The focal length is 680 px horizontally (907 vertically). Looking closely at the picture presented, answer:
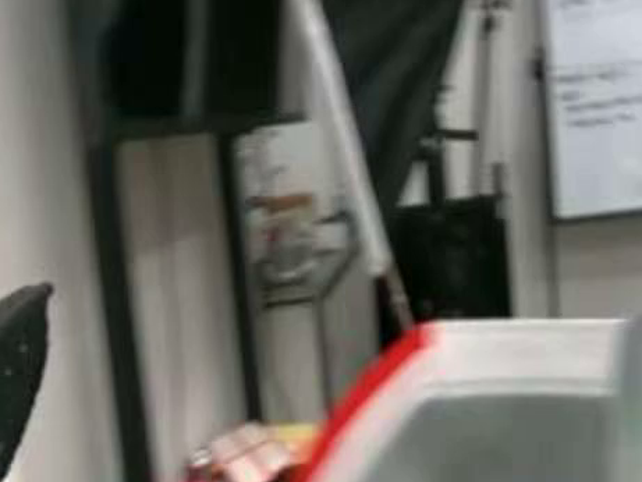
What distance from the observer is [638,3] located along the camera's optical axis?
228.1cm

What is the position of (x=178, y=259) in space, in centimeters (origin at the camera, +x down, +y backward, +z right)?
(2.8, -125.2, -26.5)

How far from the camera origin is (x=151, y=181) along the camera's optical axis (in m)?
1.17

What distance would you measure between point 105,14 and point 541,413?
2.455 feet

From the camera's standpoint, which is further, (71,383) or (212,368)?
(212,368)

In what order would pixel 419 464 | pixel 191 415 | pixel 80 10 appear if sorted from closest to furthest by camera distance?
pixel 419 464 < pixel 80 10 < pixel 191 415

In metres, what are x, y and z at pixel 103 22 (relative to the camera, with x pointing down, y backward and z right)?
(-0.214, -0.884, -0.286)

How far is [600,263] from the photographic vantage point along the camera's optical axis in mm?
2631

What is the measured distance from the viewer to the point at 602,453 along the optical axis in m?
0.33

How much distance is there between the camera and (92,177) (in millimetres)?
901

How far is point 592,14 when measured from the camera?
7.589 ft

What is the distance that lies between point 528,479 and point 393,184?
1.01m

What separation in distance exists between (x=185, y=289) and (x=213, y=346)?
0.14 m

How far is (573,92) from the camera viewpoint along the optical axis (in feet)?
7.73

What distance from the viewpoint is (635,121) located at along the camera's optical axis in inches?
91.65

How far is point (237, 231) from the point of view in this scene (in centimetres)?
140.9

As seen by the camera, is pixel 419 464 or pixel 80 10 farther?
pixel 80 10

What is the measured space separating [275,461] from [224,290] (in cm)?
30.0

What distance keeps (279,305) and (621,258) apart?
1497 mm

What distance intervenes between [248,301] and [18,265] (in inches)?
24.53

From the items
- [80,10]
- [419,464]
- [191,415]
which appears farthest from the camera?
[191,415]

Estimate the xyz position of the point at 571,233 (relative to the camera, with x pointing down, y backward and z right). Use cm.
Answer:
(-1.9, -264.1, 97.7)

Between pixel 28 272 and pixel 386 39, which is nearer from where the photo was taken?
pixel 28 272
